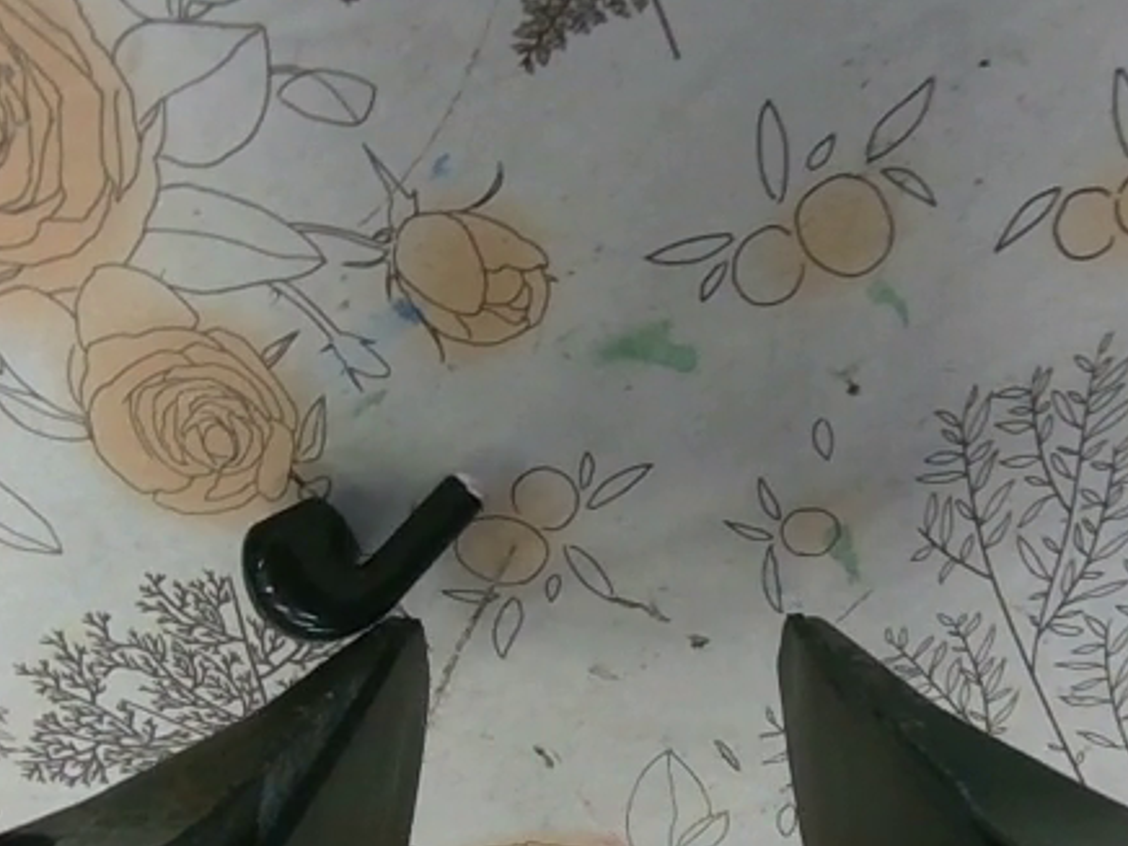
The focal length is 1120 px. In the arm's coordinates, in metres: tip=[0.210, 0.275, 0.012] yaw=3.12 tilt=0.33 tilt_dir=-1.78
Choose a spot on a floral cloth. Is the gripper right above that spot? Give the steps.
Floral cloth: pixel (1056, 241)
Spot straight below the gripper: (598, 586)
Offset right in the picture: about 0.056 m
Offset up in the picture: about 0.048 m
Picture right, in the arm's axes = (cos(yaw), sin(yaw)) = (cos(3.12), sin(3.12)) = (-1.000, 0.022)
Picture up, in the arm's axes = (-sin(yaw), cos(yaw)) = (-0.022, -1.000)
Move = offset right * picture right + offset up * picture up = 0.056 * (-1.000, 0.022) + 0.048 * (-0.022, -1.000) = (-0.057, -0.047) m
New position = tip + move = (0.210, 0.275) + (-0.057, -0.047) = (0.153, 0.228) m
Length of the move = sqrt((-0.057)^2 + (-0.047)^2) = 0.074 m
Lined up (within 0.02 m)? 0.074 >= 0.02, so no
